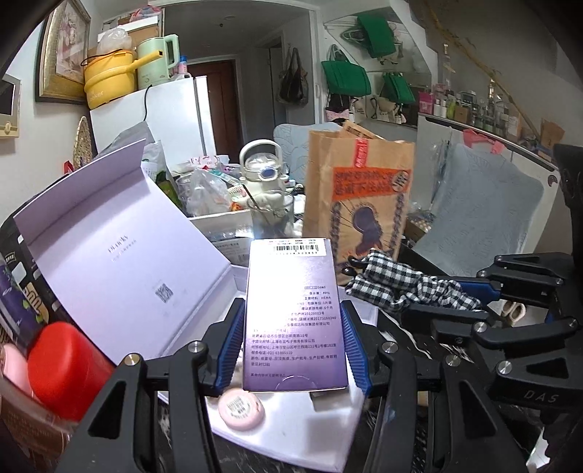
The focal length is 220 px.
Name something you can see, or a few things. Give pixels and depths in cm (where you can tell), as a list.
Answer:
- brown paper bag (359, 204): 29.2 cm
- scrunchie (405, 287): 11.5 cm
- box lid (120, 237): 22.8 cm
- kettle (262, 171): 43.8 cm
- pink round tin (241, 406): 19.2 cm
- red container (66, 368)

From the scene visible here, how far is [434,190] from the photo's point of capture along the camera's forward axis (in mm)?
1391

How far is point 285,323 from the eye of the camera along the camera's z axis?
0.349 feet

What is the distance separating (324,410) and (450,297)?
19.5cm

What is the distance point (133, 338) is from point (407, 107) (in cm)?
288.1

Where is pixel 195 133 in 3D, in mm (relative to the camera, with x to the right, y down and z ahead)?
(-394, -469, 788)

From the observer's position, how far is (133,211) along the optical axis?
0.252 m

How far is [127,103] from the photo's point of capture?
1.793 ft

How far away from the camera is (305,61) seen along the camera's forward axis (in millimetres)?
1533

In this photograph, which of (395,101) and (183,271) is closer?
(183,271)

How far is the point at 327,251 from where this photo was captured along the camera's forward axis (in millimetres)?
134

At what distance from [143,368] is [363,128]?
333mm

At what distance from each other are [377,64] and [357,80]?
65.4 cm

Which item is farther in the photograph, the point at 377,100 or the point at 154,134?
the point at 377,100

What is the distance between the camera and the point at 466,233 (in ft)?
2.161

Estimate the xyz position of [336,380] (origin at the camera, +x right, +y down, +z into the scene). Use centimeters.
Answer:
(2.2, 6.2, 8.9)

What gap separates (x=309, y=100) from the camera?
170.5 cm

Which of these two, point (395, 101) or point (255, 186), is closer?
point (255, 186)
